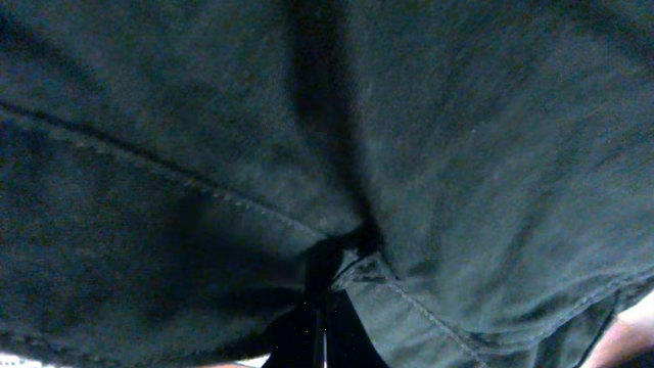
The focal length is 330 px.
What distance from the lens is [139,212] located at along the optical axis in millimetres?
72

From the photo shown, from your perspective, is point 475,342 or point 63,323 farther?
point 475,342

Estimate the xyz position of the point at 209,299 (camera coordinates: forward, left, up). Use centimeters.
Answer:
(8.3, 3.0, -2.9)

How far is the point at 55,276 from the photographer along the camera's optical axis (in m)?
0.07

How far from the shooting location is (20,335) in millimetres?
67

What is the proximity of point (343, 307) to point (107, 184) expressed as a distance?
0.188 feet

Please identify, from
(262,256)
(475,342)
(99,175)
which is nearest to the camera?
(99,175)

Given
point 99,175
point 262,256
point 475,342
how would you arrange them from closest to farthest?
point 99,175 → point 262,256 → point 475,342

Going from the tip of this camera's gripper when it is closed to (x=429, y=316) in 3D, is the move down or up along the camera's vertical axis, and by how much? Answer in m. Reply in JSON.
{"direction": "down", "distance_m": 0.019}

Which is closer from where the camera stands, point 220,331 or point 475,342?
point 220,331

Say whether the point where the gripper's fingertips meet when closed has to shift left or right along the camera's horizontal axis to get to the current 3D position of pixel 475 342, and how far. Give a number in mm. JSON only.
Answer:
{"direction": "right", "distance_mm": 71}

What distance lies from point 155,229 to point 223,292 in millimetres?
24

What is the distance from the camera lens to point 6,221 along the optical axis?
0.06 meters

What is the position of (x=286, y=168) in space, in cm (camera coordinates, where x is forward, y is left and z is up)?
(8.2, 1.0, 0.4)

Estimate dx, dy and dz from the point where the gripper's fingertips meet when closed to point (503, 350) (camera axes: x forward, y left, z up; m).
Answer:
(0.075, -0.091, -0.052)

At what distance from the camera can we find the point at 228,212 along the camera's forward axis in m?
0.08

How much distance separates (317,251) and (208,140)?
0.04m

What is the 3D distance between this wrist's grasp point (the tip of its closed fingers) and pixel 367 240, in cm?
2.2

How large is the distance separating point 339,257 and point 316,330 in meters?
0.03

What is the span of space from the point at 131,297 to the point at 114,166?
0.03 meters

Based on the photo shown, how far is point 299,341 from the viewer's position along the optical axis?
6.3 cm

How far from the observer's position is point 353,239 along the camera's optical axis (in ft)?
0.33

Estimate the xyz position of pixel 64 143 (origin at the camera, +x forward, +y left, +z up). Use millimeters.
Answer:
(62, 50, 8)

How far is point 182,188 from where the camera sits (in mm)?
74

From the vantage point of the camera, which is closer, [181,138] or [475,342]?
[181,138]

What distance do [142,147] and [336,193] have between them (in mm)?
47

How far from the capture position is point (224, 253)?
0.272ft
